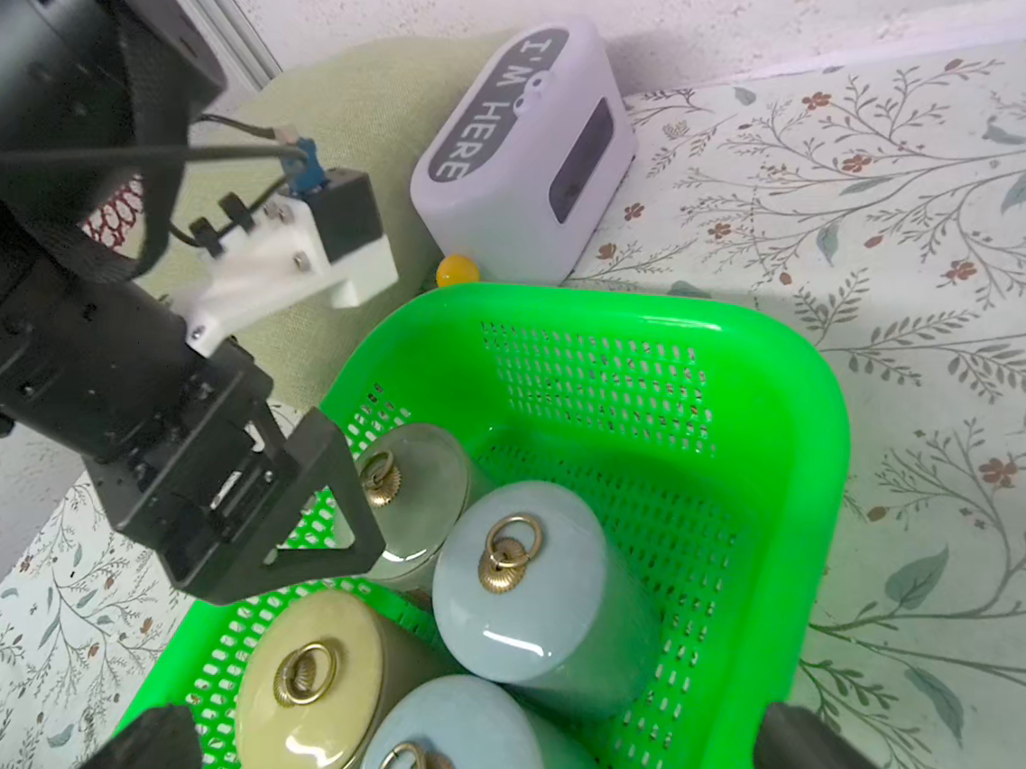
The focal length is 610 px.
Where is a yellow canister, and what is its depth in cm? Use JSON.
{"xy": [335, 665], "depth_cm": 25.8}
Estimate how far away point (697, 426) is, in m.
0.31
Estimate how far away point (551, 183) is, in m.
0.42
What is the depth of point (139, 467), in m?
0.20
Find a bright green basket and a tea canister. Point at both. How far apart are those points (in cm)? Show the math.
Bright green basket: at (672, 405), depth ≈ 31.3 cm
Tea canister: at (546, 616), depth ≈ 23.1 cm
Offset in the image plane ≈ 10.5 cm
Depth offset = 31.3 − 23.1 = 8.2 cm
Distance = √(offset in the image plane² + depth offset²) = √(10.5² + 8.2²) = 13.3 cm
